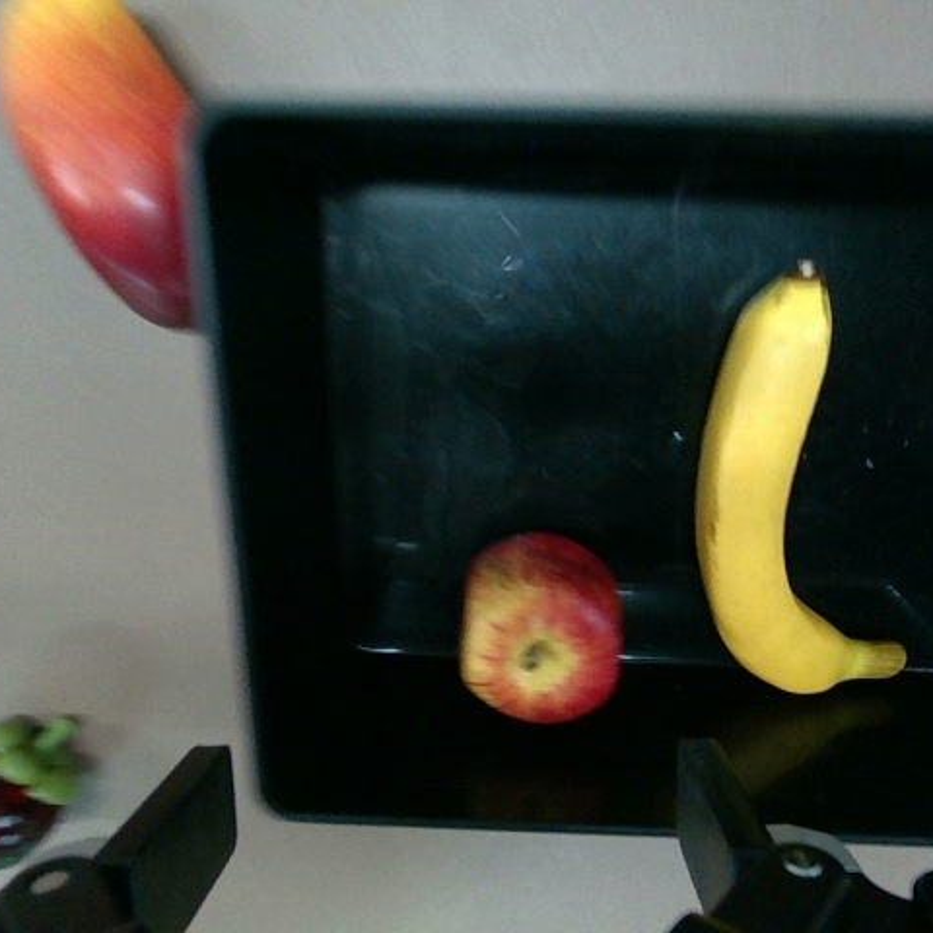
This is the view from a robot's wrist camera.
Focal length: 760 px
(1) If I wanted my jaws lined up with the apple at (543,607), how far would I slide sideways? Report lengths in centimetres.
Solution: right: 2.4 centimetres
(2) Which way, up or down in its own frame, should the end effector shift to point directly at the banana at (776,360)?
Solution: up
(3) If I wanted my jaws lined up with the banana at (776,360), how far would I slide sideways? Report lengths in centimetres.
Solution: right: 11.0 centimetres
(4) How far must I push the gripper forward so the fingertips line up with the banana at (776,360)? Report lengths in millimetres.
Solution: about 123 millimetres
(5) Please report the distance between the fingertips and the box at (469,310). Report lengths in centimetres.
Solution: about 19.7 centimetres
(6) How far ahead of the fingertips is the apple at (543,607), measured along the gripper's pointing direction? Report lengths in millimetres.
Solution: about 123 millimetres
